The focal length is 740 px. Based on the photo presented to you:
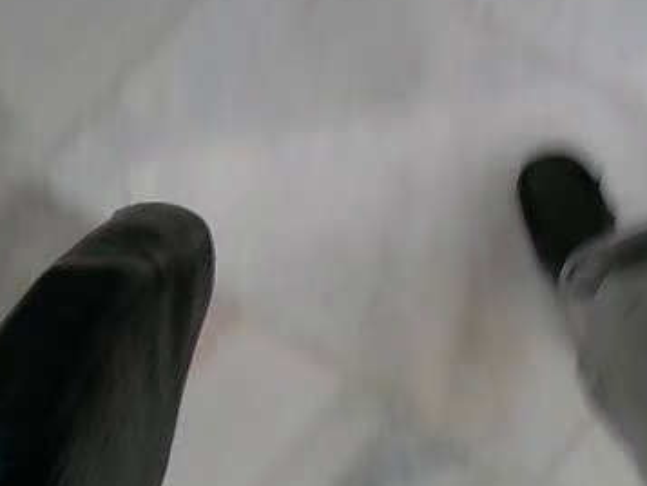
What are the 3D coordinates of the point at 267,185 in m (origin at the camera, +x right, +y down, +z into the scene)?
(-0.047, -0.049, 0.646)

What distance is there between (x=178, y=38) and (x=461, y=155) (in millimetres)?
268

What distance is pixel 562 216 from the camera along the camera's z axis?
56.7 cm

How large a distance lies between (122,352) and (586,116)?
0.58 m

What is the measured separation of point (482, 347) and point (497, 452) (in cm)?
9.0

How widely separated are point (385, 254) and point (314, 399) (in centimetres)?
14.0

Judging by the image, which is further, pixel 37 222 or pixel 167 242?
pixel 37 222

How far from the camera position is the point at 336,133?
63.0cm

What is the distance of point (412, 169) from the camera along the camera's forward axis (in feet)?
2.03

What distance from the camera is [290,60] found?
63.4 centimetres

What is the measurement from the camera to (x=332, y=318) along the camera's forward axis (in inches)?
25.30

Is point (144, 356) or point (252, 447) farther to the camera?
point (252, 447)

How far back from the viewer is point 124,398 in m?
0.07

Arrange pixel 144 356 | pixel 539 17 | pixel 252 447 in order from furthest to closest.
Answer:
1. pixel 252 447
2. pixel 539 17
3. pixel 144 356

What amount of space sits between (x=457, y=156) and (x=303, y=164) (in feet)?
0.43

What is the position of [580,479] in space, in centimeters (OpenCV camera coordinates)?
(21.4, 19.6, 61.0)

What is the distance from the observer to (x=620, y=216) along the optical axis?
23.22 inches

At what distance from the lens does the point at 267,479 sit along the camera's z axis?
0.67 meters

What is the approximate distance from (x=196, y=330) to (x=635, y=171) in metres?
0.56

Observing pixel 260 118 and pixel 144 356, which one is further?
pixel 260 118

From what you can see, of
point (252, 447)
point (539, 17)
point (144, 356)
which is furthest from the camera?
point (252, 447)

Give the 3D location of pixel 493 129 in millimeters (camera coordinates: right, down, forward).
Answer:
(142, -94, 603)

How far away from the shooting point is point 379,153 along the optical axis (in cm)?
62.3
